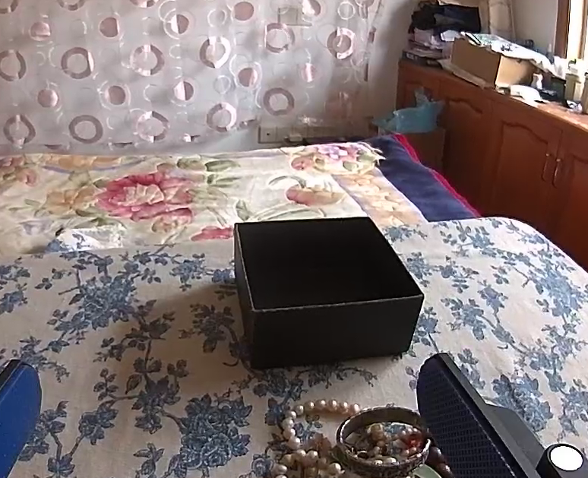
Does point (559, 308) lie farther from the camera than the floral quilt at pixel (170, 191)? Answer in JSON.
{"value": false}

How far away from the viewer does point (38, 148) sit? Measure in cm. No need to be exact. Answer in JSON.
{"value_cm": 196}

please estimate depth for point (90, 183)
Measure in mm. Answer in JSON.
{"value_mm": 1291}

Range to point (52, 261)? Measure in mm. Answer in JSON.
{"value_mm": 437}

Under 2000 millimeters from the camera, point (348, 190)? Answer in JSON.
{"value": true}

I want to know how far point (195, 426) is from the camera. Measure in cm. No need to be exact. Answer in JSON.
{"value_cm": 29}

